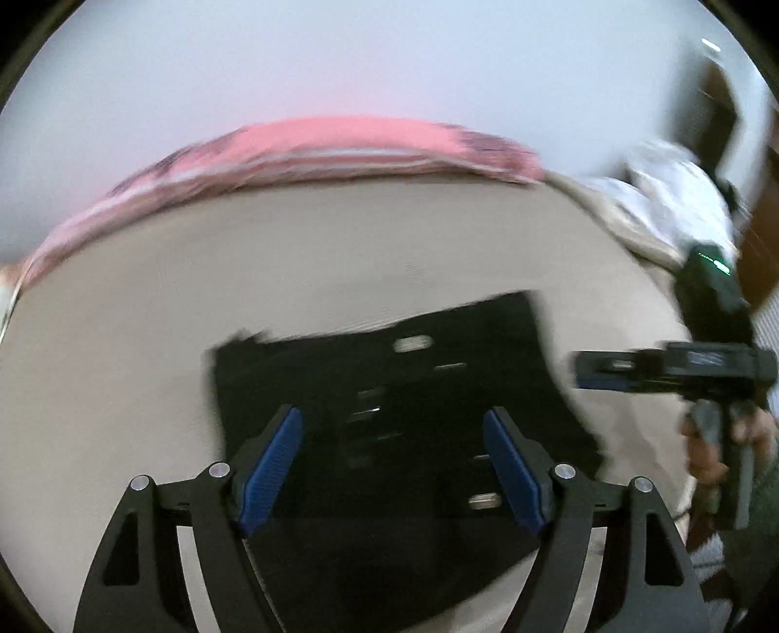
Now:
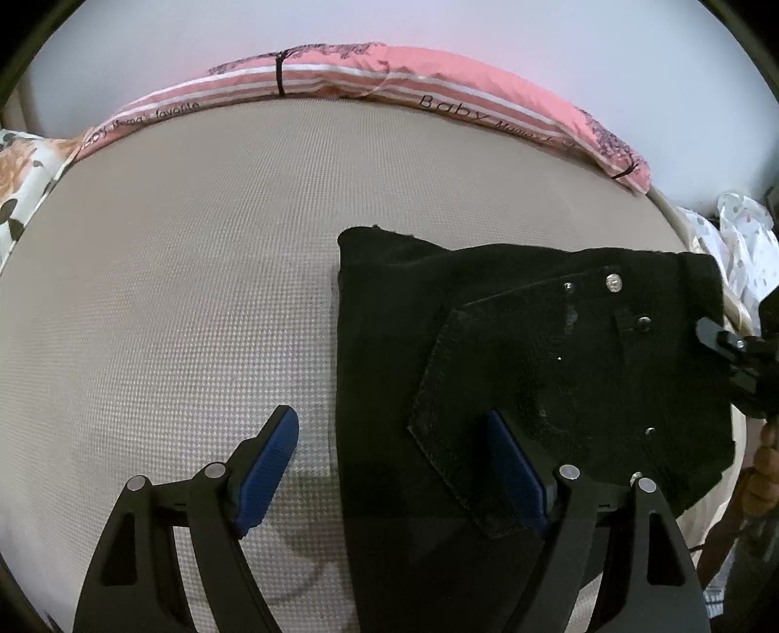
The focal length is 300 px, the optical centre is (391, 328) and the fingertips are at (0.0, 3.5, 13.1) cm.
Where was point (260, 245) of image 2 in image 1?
[162, 363]
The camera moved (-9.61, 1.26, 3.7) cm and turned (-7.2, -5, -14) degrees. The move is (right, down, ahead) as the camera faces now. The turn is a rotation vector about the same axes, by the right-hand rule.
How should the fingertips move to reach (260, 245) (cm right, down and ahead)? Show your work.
In image 1: (162, 363)
Lens distortion: too large to triangulate
Depth ≈ 18.6 cm
Right of the camera ≈ -8.9 cm
Down from the camera ≈ -5.7 cm
From the fingertips = (right, down, depth) - fingertips = (-8.9, -5.7, 18.6) - (0.0, 3.5, 13.1) = (-8.9, -9.2, 5.5) cm
Between the fingers? no
